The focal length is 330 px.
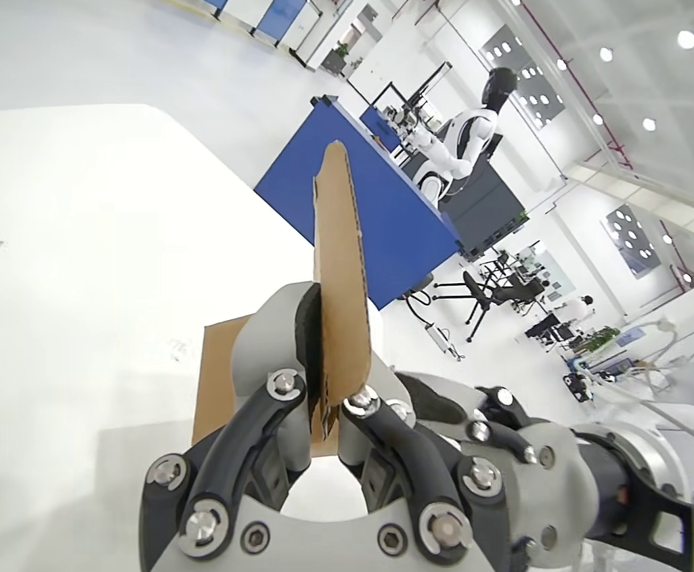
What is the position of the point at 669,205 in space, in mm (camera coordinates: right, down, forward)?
(5327, -1344, 5455)

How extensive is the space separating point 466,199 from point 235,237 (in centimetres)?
615.8

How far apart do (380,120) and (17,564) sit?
302.7 centimetres

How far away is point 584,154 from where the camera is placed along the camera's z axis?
23.064ft

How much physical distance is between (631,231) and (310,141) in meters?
7.407

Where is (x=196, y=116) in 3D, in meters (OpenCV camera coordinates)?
(-1.026, -1.166, 2.200)

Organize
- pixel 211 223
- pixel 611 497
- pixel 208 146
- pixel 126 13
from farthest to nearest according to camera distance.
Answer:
pixel 126 13
pixel 208 146
pixel 211 223
pixel 611 497

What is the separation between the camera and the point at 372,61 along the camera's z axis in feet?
23.405

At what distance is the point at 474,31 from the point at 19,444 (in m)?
8.790

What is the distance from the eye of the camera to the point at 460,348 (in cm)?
311.5

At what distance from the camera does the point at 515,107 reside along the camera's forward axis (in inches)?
269.67

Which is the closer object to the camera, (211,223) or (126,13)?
(211,223)

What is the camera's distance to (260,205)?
0.611 metres

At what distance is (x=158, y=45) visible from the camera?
246.2cm

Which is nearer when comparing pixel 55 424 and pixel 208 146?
pixel 55 424

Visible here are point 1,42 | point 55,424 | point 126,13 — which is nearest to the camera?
point 55,424

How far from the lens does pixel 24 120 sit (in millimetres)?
325

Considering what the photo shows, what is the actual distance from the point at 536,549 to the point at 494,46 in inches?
343.00

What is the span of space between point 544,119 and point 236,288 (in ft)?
27.881

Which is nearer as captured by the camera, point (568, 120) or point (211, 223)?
point (211, 223)

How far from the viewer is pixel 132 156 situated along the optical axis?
1.394 feet

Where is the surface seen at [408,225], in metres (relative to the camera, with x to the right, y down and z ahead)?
(0.194, -0.189, 1.061)

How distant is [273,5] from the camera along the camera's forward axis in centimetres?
511.9
